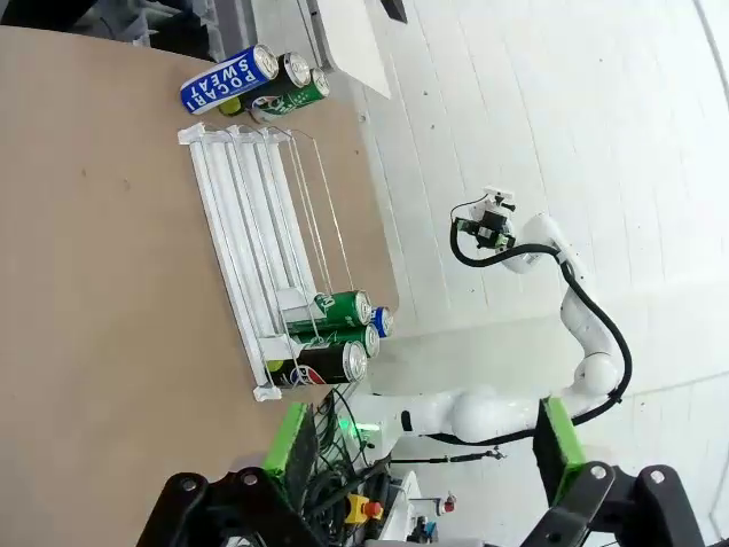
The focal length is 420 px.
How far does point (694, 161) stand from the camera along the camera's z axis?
1.48m

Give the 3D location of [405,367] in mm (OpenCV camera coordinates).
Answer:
(225, 519, 2251)

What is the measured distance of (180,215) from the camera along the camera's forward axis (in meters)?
0.47

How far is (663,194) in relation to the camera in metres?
1.57

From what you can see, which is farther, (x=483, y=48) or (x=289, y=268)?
(x=483, y=48)

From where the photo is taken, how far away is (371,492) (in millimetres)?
1116

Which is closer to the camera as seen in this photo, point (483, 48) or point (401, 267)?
point (483, 48)

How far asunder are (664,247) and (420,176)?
4.130 ft

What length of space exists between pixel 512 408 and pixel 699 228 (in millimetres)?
1509

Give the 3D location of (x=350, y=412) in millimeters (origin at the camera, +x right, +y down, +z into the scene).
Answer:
(-36, 347, 1002)

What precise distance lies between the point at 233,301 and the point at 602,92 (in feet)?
6.08

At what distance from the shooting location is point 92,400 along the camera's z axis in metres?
0.32

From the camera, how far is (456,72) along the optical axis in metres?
1.78

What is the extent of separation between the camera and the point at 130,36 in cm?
121.7

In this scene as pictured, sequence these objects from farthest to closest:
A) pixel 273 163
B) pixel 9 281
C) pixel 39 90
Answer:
pixel 273 163, pixel 39 90, pixel 9 281

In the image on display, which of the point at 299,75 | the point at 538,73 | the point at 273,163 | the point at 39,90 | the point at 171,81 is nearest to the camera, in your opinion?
the point at 39,90

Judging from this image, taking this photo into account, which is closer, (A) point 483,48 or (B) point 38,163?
(B) point 38,163

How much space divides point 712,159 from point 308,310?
6.672 ft

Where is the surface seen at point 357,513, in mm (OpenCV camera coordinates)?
(-19, 608, 937)

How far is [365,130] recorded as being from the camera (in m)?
2.02

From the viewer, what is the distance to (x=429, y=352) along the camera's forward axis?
2.18 metres

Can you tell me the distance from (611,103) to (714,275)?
3.252 feet

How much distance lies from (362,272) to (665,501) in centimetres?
89.6
